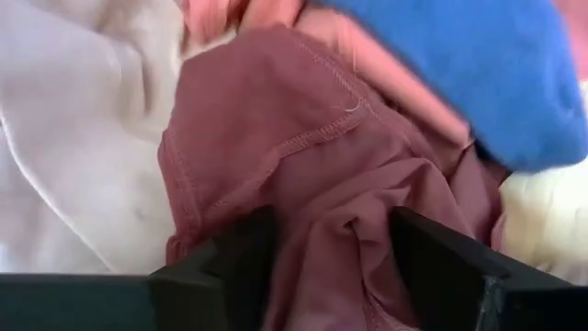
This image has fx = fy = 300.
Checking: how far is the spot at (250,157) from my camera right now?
Roughly 9.5 centimeters.

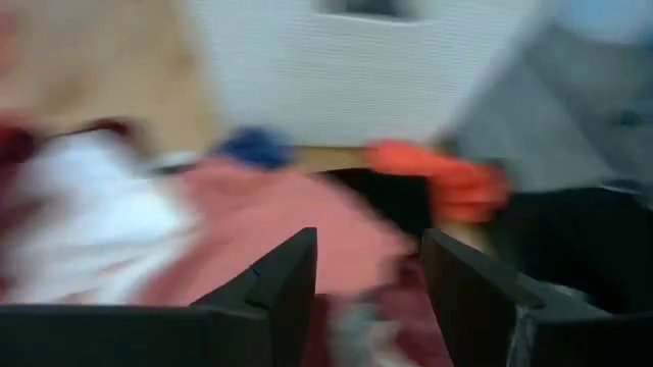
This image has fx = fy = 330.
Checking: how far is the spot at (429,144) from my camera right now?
Roughly 39.7 centimeters.

